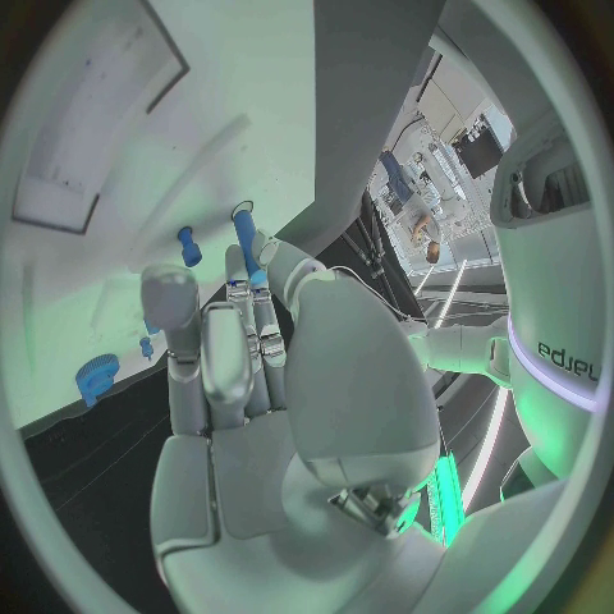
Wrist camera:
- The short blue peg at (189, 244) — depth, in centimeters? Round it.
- I'd estimate 10 centimeters.
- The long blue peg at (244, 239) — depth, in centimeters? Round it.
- I'd estimate 12 centimeters.
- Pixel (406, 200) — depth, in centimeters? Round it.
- I'd estimate 199 centimeters.
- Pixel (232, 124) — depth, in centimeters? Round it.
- I'd estimate 7 centimeters.
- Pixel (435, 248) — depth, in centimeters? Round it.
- I'd estimate 220 centimeters.
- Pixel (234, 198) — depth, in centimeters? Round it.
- I'd estimate 12 centimeters.
